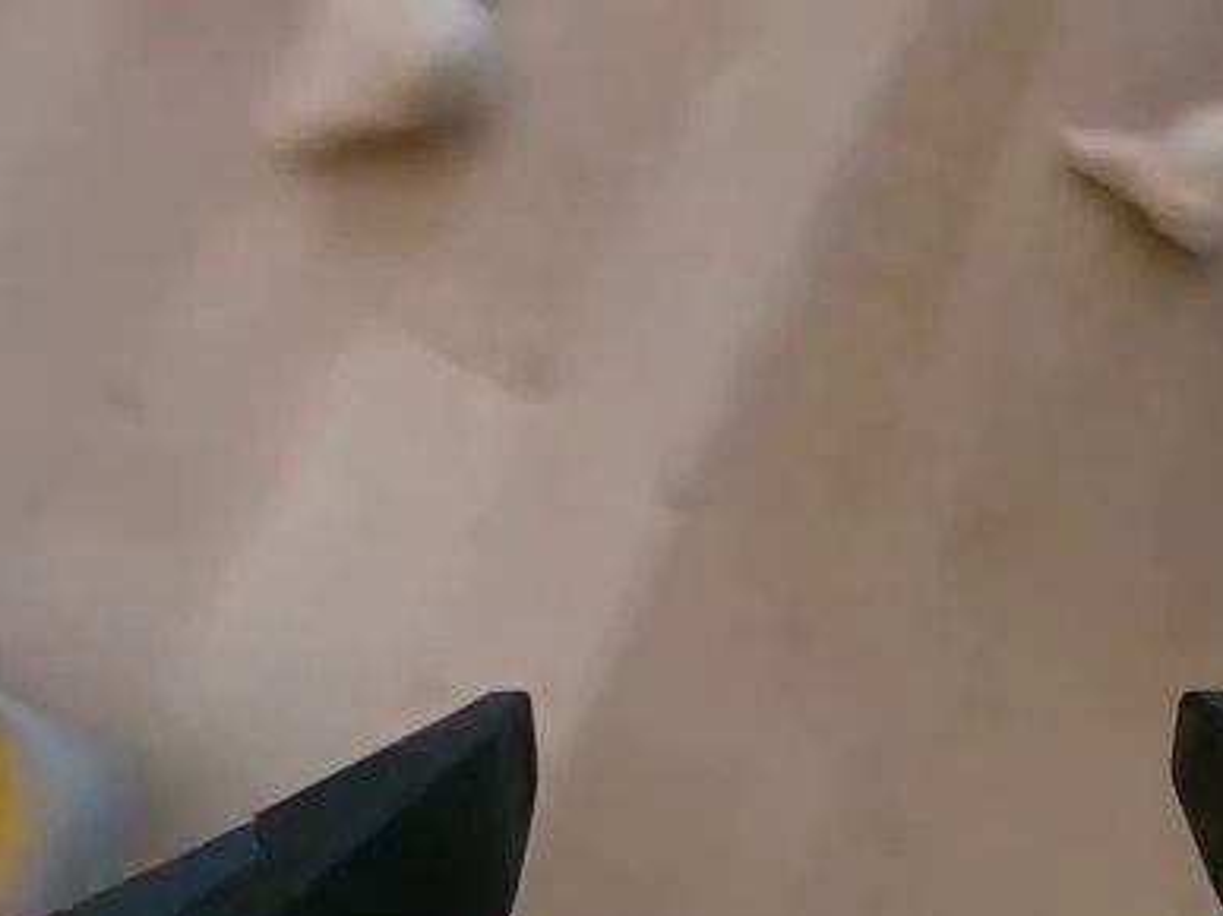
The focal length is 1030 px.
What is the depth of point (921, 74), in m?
0.337
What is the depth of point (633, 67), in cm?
30.6
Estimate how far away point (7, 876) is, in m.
0.161
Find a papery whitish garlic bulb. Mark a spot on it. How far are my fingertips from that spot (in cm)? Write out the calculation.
Where the fingertips would meet: pixel (858, 757), depth ~ 11.0 cm
Papery whitish garlic bulb: pixel (1208, 172), depth ~ 32.1 cm
Ahead = object depth - fingertip depth = 32.1 - 11.0 = 21.1 cm
Right of the fingertips ~ 13.0 cm
Down from the fingertips ~ -14.7 cm
Straight-line distance = sqrt(ahead**2 + right**2 + down**2) = sqrt(21.1**2 + 13.0**2 + (-14.7)**2) = 28.8 cm
